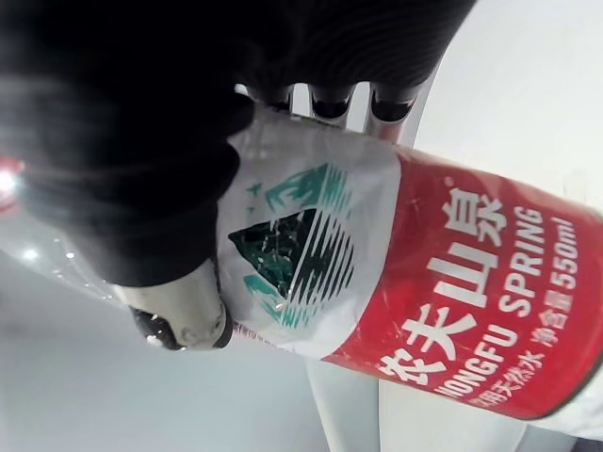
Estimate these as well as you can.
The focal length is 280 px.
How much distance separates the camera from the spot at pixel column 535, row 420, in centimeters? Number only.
9.1

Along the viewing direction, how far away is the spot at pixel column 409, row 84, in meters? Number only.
0.081

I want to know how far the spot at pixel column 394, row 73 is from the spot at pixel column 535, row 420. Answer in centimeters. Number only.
11.5

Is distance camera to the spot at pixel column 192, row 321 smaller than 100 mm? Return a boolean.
true

